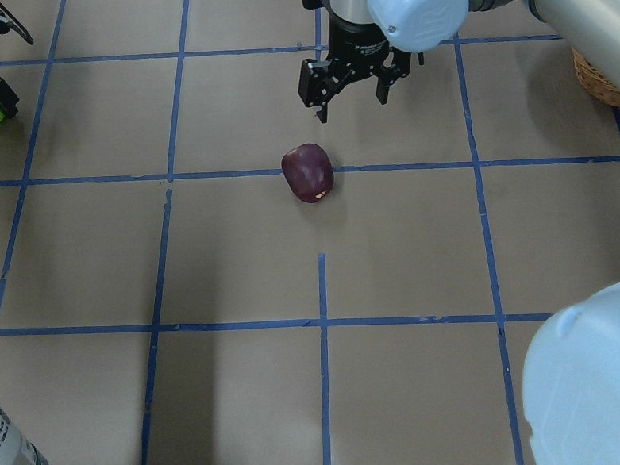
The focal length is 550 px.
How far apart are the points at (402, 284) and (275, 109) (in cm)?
35.9
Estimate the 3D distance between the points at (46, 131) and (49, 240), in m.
0.198
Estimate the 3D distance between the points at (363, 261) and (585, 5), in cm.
49.8
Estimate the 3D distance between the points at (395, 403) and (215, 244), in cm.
34.1
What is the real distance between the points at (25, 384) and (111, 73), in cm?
52.2
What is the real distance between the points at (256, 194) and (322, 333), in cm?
23.7
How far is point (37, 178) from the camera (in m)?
0.905
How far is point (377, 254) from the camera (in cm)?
82.6
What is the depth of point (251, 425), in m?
0.738
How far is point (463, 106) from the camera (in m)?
0.916
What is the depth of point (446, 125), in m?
0.903
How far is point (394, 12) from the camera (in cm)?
45.8
